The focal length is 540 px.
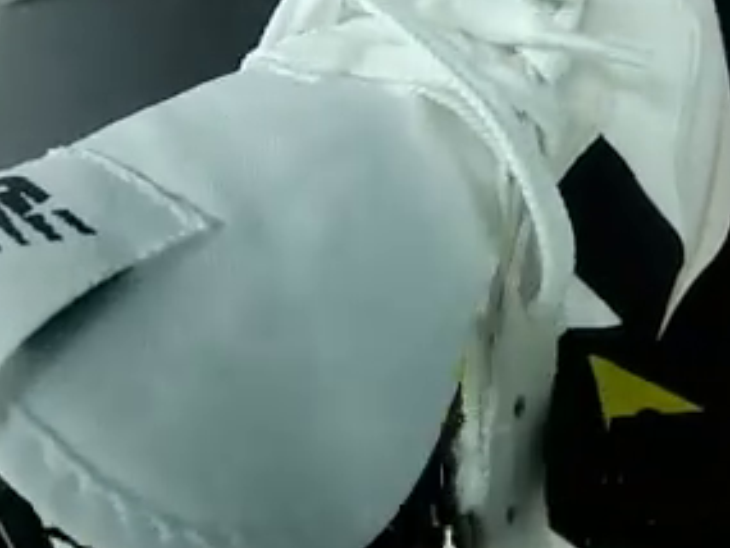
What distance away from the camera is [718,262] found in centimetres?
13.9

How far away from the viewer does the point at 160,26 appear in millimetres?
275

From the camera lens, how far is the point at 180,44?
0.264 metres

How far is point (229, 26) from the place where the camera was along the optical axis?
24.2cm
